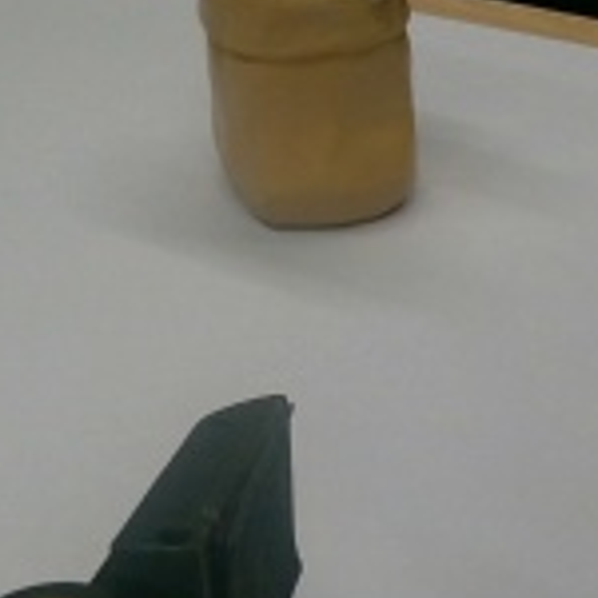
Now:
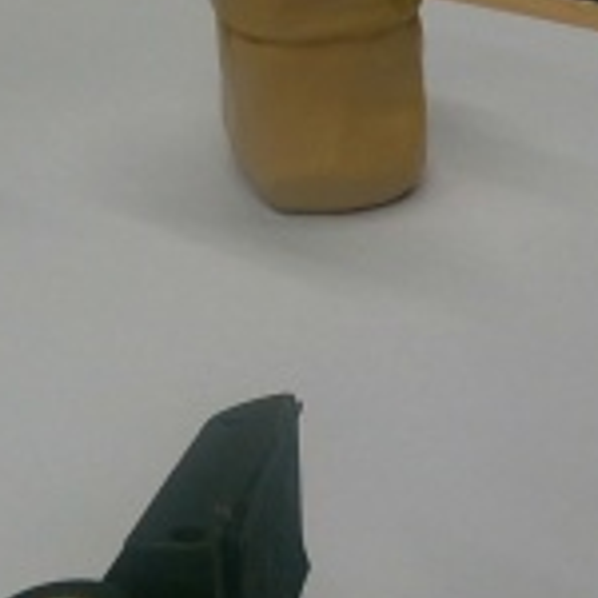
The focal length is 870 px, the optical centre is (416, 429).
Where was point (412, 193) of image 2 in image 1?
[403, 206]
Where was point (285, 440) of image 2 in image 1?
[276, 441]
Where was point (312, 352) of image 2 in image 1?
[305, 366]
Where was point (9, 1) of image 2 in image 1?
[2, 22]
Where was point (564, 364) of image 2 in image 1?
[555, 375]
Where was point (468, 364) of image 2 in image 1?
[460, 376]
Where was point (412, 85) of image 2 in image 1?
[402, 101]
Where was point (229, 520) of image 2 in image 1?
[216, 531]
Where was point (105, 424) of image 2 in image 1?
[98, 440]
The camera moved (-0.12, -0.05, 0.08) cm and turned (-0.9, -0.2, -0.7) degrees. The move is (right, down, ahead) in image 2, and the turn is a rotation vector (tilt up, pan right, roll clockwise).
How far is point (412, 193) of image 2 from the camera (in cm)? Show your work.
Same point in image 1: (403, 206)
Lens distortion: small
Without the rotation = (403, 206) rotated by (0.9, 0.2, 0.7) degrees = (409, 191)
Shift in x = 409 - 412 = -3 px, too small to triangulate
Estimated depth ≈ 31.4 cm
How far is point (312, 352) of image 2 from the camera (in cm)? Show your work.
Same point in image 1: (305, 366)
Lens distortion: small
Without the rotation = (305, 366) rotated by (0.9, 0.2, 0.7) degrees = (309, 351)
Shift in x = 309 - 312 = -3 px, too small to triangulate
Estimated depth ≈ 25.3 cm
